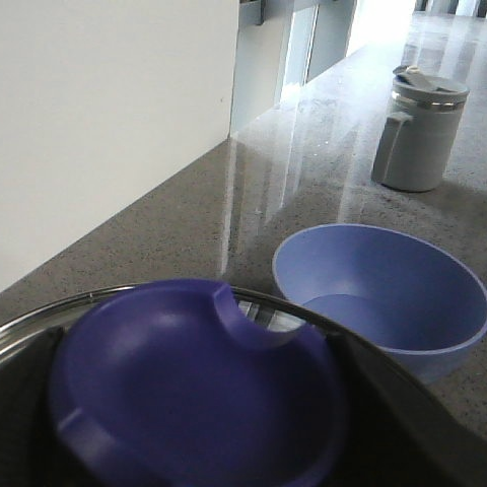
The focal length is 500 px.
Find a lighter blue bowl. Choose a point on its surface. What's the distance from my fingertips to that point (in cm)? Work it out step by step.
Where the fingertips would meet: at (196, 365), depth ≈ 11.6 cm
Lighter blue bowl: at (391, 286), depth ≈ 42.1 cm
Forward = object depth - fingertip depth = 42.1 - 11.6 = 30.5 cm
Right of the fingertips ≈ 16.2 cm
Down from the fingertips ≈ 2.0 cm
Straight-line distance = sqrt(forward^2 + right^2 + down^2) = sqrt(30.5^2 + 16.2^2 + 2.0^2) = 34.6 cm
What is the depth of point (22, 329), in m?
0.168
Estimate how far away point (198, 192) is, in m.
0.603
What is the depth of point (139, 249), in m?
0.491
